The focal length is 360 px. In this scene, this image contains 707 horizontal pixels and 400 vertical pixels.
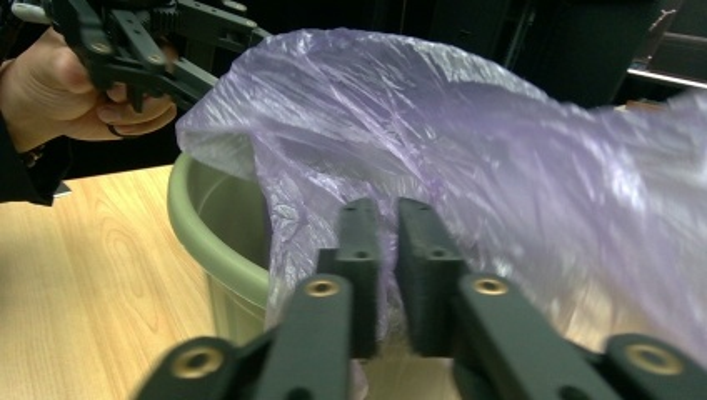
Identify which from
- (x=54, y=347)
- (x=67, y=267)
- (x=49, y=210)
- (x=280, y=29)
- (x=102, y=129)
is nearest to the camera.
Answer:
(x=102, y=129)

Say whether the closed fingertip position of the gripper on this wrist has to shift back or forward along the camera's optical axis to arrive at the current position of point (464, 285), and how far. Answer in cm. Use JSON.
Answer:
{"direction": "back", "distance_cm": 4.3}

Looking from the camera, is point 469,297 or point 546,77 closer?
point 469,297

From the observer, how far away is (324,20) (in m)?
1.47

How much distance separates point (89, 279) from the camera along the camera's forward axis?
0.36 meters

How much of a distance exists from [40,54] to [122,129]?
58 millimetres

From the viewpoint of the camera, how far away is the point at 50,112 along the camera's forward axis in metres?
0.23

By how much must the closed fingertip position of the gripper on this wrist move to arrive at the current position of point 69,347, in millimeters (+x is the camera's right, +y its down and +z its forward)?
(-241, 114, 182)

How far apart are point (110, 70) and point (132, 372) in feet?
0.78

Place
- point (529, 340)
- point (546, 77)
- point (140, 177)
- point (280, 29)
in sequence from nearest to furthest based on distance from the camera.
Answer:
1. point (529, 340)
2. point (140, 177)
3. point (280, 29)
4. point (546, 77)

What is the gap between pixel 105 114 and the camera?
0.23 metres

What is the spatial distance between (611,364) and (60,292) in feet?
1.41

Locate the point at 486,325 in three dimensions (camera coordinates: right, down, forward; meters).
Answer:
(0.021, 0.020, 0.058)

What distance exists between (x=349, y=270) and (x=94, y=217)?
0.48 meters

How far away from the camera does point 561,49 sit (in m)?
1.73

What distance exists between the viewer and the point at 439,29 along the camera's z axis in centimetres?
158.1

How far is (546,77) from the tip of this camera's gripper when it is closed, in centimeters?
203.8

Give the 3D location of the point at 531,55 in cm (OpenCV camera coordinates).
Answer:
(95.0, -76.8, 191.9)

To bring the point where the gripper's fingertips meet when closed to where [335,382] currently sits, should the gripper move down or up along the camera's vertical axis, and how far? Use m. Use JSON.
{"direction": "down", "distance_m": 0.017}

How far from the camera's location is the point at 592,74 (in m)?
1.54

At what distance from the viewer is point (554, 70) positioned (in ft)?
5.76

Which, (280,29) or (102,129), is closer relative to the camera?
(102,129)

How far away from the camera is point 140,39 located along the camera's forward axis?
0.18 m

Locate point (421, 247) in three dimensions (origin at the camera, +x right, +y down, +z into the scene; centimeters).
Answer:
(1.5, 1.0, 7.9)

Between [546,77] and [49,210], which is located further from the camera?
[546,77]

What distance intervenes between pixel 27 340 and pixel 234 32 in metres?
0.30

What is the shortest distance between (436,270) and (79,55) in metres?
0.21
